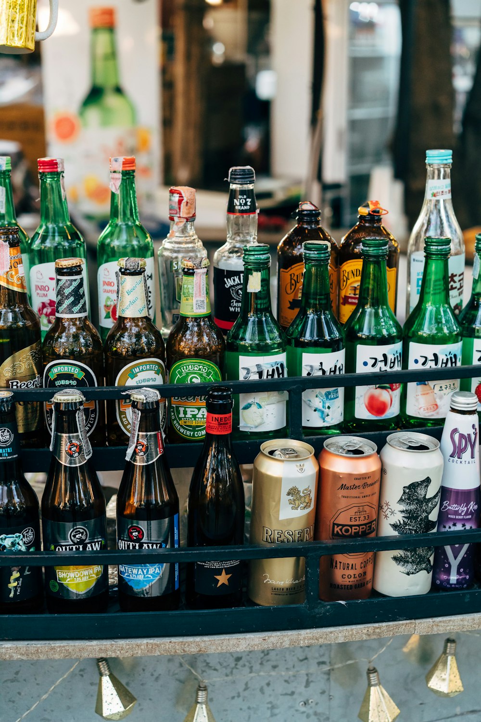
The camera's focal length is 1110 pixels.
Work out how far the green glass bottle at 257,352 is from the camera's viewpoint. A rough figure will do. roughly 116 centimeters
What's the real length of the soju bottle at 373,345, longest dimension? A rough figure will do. roughly 20 centimeters
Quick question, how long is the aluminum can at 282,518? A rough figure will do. roughly 17 centimeters
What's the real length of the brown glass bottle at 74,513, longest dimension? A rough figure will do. roughly 22 centimeters
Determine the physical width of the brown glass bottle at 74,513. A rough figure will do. roughly 6 centimeters
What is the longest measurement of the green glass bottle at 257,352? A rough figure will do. roughly 20 centimeters
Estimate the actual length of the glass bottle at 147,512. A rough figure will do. roughly 22 centimeters
